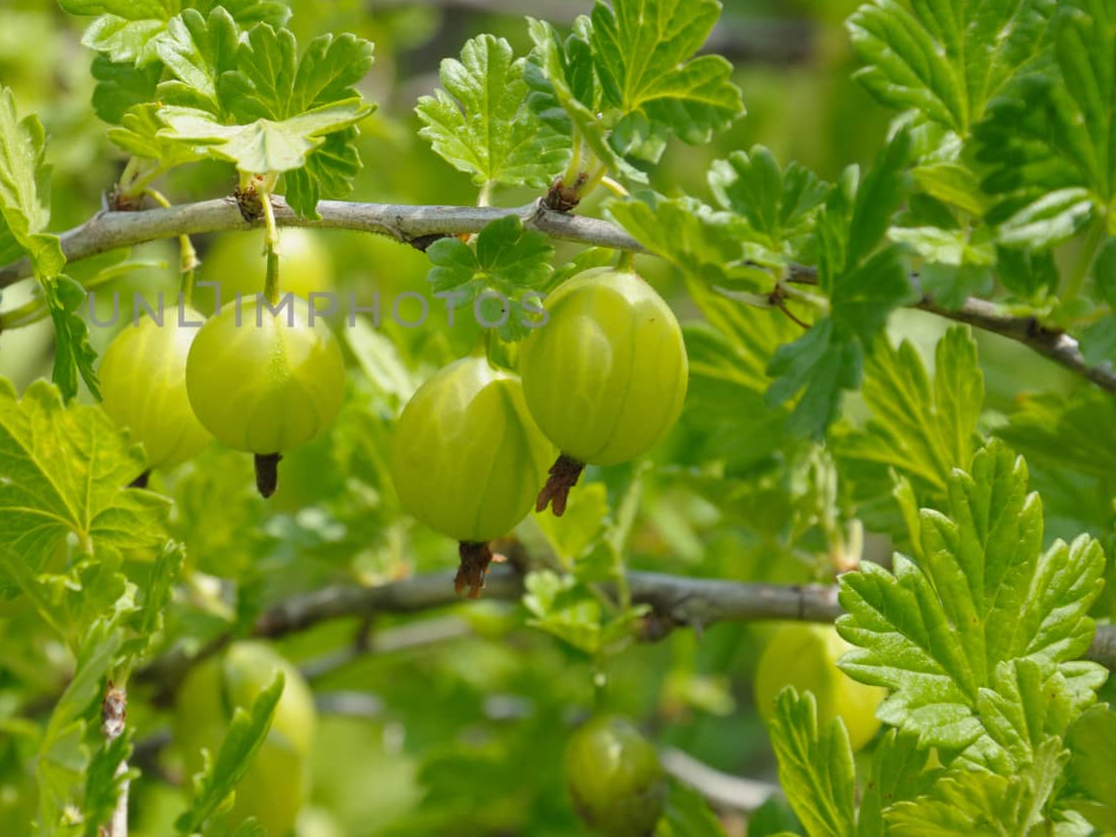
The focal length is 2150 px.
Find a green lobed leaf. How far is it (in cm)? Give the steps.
Location: (848, 292)
Opposite edges: (803, 434), (899, 132)
Size in pixels = √((899 - 803)² + (434 - 132)²) = 317 px
Physical size ≈ 2.8 cm
Distance from the camera = focal length × physical size / size in pixels = 2150 × 2.8 / 317 = 19.0 cm
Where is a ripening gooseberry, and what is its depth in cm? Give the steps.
Location: (467, 459)
Opposite edges: (467, 356), (471, 594)
Size in pixels = √((471 - 467)² + (594 - 356)²) = 238 px
Physical size ≈ 2.3 cm
Distance from the camera = focal length × physical size / size in pixels = 2150 × 2.3 / 238 = 20.8 cm
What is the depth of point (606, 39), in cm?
19.8
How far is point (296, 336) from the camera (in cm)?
20.3
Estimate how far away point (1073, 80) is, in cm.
18.6
